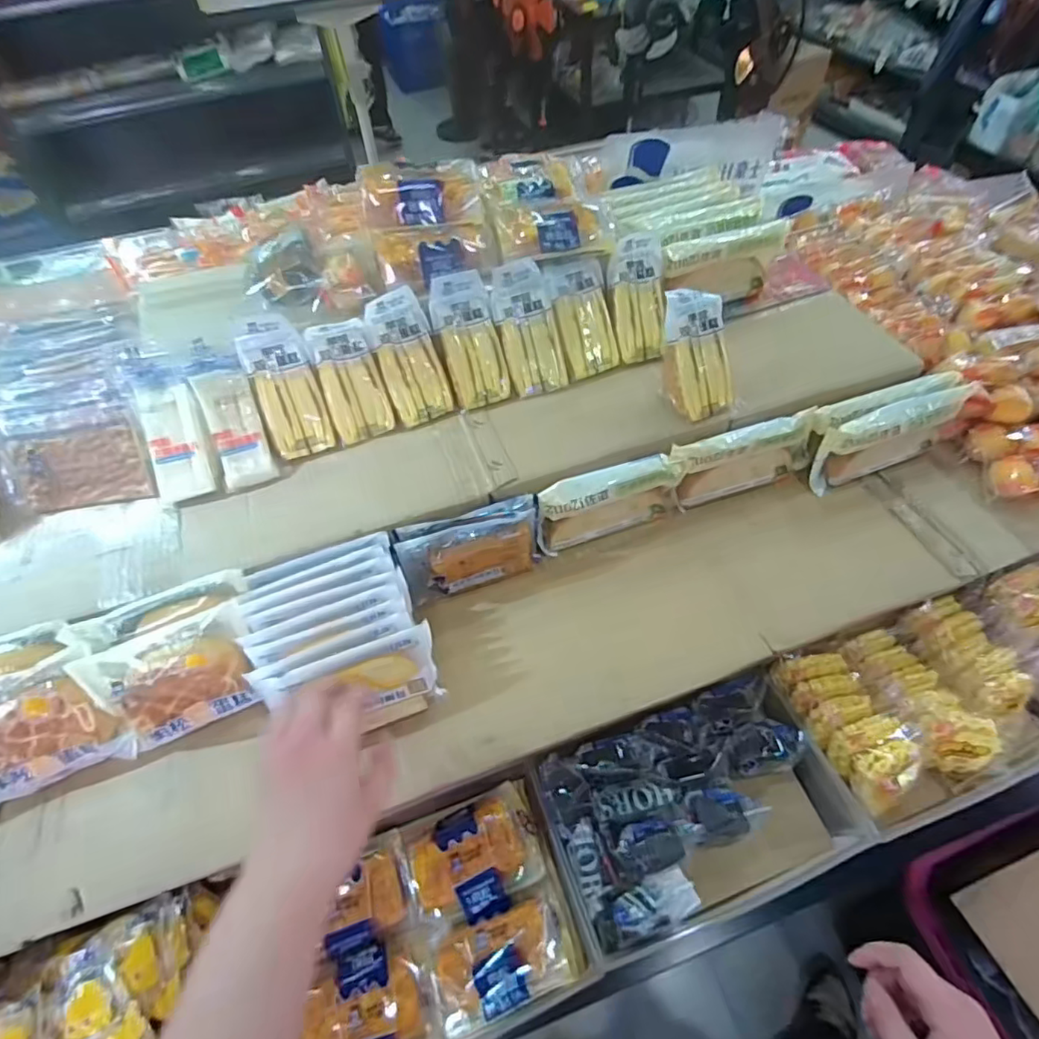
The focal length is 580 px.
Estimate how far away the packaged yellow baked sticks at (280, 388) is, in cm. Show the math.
Opposite edges: (260, 316), (311, 457)
Physical size: about 16.0 cm
Apparent size = sqrt((311 - 260)^2 + (457 - 316)^2) = 150 px
Depth = focal length * physical size / apparent size = 580 * 16.0 / 150 = 61.9 cm
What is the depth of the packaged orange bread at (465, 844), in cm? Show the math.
Opposite edges: (409, 892), (537, 833)
Physical size: about 14.8 cm
Apparent size = sqrt((537 - 409)^2 + (892 - 833)^2) = 141 px
Depth = focal length * physical size / apparent size = 580 * 14.8 / 141 = 60.9 cm
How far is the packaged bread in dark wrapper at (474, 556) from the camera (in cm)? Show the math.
Opposite edges: (397, 562), (537, 526)
Physical size: about 15.3 cm
Apparent size = sqrt((537 - 397)^2 + (562 - 526)^2) = 145 px
Depth = focal length * physical size / apparent size = 580 * 15.3 / 145 = 61.2 cm
